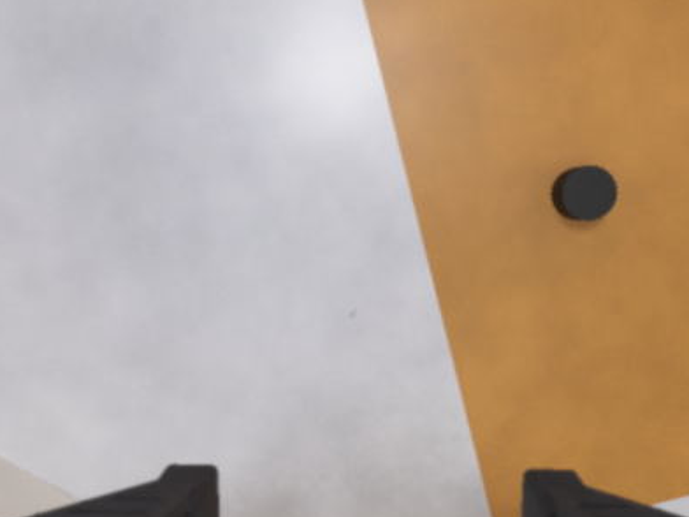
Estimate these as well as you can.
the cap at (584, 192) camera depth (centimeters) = 20.3
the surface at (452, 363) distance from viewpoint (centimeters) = 22.1
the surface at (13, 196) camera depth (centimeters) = 22.0
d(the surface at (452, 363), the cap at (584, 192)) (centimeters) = 7.1
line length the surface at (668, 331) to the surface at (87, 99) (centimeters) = 21.2
